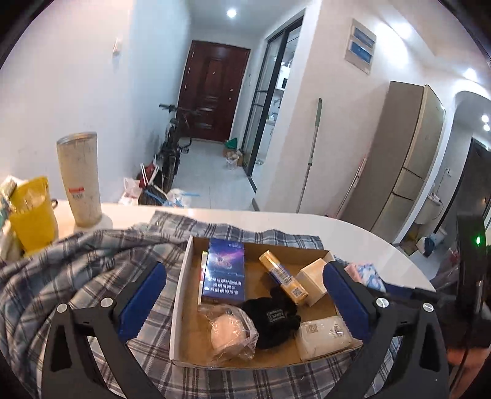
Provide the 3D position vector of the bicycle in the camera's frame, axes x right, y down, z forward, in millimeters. [-705, -530, 1652]
